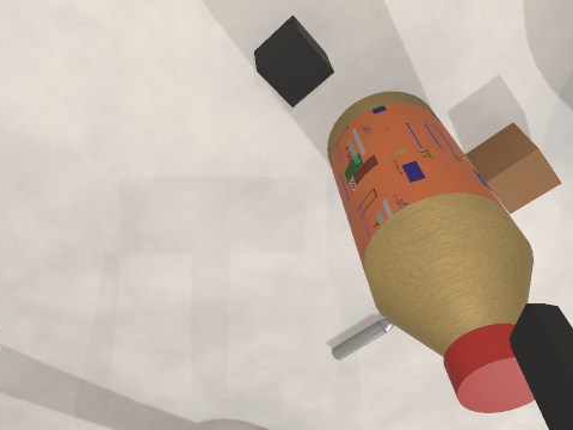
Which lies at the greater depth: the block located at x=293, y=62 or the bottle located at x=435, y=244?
The block is more distant.

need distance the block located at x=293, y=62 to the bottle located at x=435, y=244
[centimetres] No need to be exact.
It comes to 10 cm.

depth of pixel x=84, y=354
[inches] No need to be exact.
About 15 in.

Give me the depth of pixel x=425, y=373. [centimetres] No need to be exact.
The depth is 43 cm.

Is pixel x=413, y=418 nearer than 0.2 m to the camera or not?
no

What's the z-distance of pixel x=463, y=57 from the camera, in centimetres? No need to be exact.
27 cm or so.

